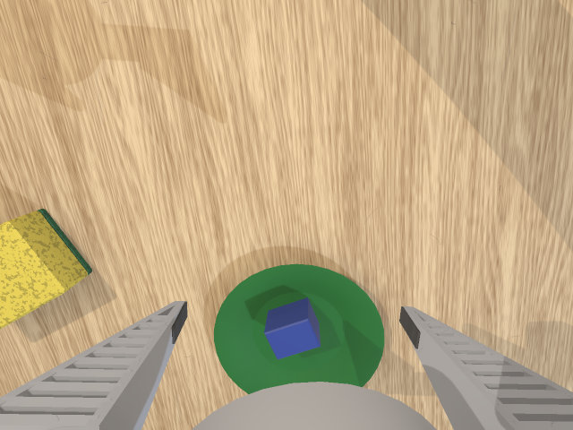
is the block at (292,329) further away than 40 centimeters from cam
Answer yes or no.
no
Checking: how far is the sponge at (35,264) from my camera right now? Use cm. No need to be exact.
27 centimeters
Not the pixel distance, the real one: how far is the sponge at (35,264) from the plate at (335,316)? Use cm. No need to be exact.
26 centimeters
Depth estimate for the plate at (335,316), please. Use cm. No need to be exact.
31 centimeters
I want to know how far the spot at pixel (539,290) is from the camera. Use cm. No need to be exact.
30 centimeters
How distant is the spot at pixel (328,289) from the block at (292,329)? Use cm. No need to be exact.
5 centimeters
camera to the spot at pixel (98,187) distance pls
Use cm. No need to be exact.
29 centimeters
